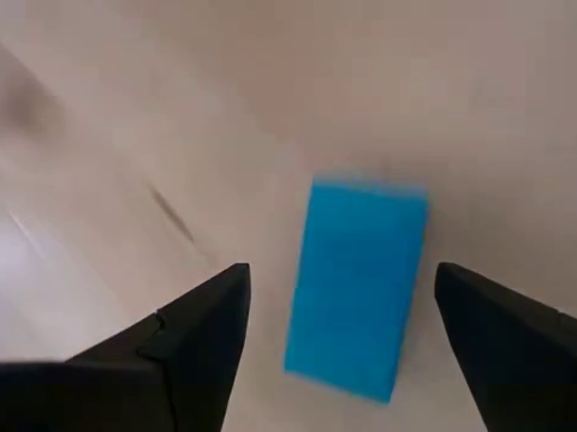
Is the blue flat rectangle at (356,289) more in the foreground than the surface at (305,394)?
yes
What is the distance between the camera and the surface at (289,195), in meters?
about 0.14 meters
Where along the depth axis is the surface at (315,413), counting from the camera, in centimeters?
about 14 centimeters
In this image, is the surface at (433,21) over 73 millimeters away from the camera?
yes
